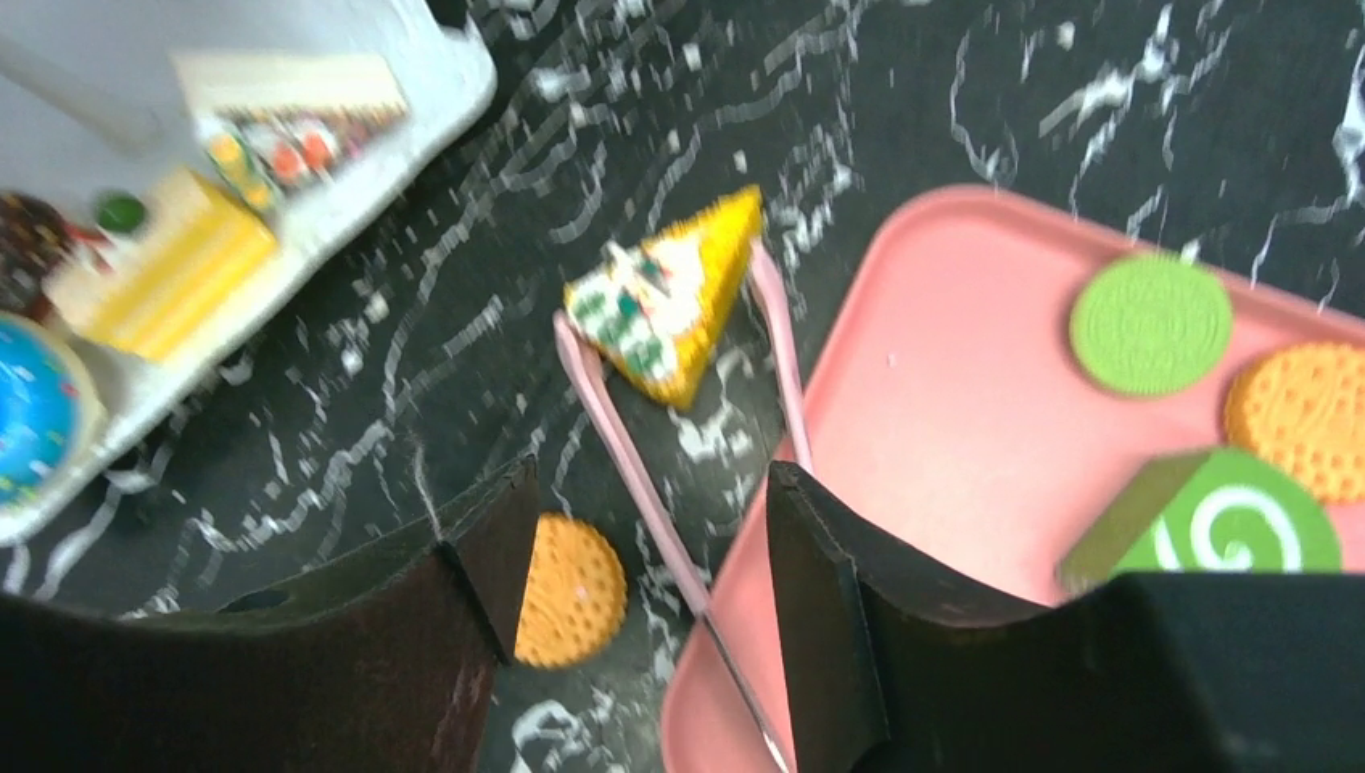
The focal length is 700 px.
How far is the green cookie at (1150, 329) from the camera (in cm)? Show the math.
Real span ≈ 4.4 cm
Endpoints: (1150, 253), (1150, 396)
Span in the image = 396 − 253 = 143 px
Distance from the camera = focal length × real span / span in the image = 700 × 4.4 / 143 = 21.5 cm
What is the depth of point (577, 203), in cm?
26.1
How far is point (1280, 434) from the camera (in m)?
0.205
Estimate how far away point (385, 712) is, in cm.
7.1
